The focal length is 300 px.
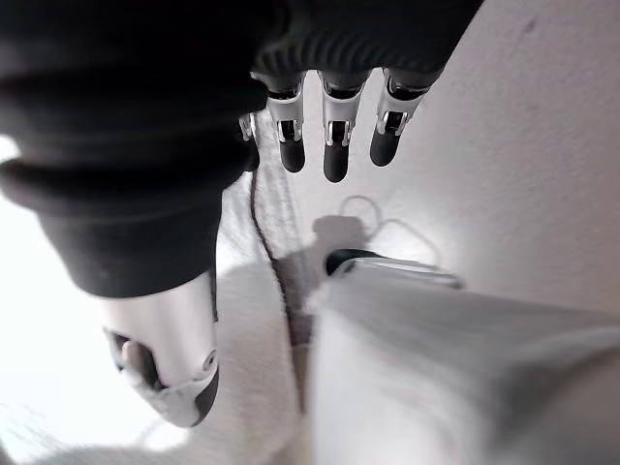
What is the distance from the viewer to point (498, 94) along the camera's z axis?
0.542 m

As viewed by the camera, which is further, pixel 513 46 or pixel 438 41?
pixel 513 46

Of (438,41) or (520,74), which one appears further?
(520,74)

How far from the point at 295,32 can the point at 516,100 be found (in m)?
0.655

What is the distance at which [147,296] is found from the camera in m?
0.071

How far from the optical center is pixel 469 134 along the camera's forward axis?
21.76 inches

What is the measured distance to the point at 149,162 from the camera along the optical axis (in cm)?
5.8

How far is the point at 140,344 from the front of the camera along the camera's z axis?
7.6 centimetres

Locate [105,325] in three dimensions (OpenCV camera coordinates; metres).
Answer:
(-0.046, 0.019, 0.074)

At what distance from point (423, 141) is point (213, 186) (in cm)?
57.6

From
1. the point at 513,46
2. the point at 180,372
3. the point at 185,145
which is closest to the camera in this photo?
the point at 185,145

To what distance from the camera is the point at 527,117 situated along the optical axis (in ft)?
1.797

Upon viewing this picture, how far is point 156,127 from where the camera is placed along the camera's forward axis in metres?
0.055

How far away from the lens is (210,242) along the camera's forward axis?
3.05 inches

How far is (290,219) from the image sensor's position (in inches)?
22.01

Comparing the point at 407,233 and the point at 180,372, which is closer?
the point at 180,372

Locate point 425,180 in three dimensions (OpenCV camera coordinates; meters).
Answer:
(0.241, -0.123, 0.565)

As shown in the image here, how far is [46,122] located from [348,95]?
0.128 m

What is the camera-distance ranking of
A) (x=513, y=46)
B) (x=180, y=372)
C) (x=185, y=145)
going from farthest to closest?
(x=513, y=46) > (x=180, y=372) > (x=185, y=145)

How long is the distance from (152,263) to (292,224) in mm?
498

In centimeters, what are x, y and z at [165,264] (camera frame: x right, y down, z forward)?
(-3.0, 0.4, 6.9)

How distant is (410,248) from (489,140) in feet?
0.778
